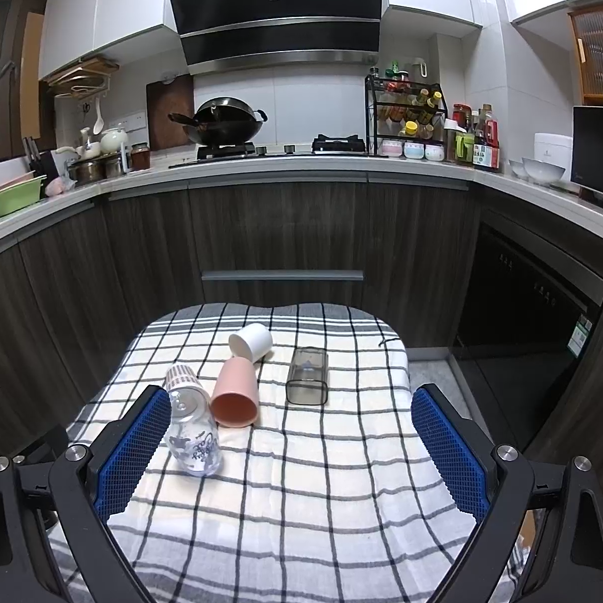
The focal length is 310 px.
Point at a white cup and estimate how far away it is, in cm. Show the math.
Position in the image: (251, 342)
Edges: (232, 354), (270, 333)
Span in pixels = √((270 - 232)² + (354 - 333)²) = 43 px
True span ≈ 8.3 cm
Distance from the camera = focal length × true span / span in pixels = 310 × 8.3 / 43 = 59.8 cm
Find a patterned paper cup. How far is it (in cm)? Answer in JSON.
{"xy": [180, 376], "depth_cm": 45.6}
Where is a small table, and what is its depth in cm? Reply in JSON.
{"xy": [387, 338], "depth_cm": 63.0}
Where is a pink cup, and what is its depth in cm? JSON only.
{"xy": [236, 393], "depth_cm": 41.5}
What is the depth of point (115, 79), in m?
1.14
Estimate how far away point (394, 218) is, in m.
0.94
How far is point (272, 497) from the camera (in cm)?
33.2
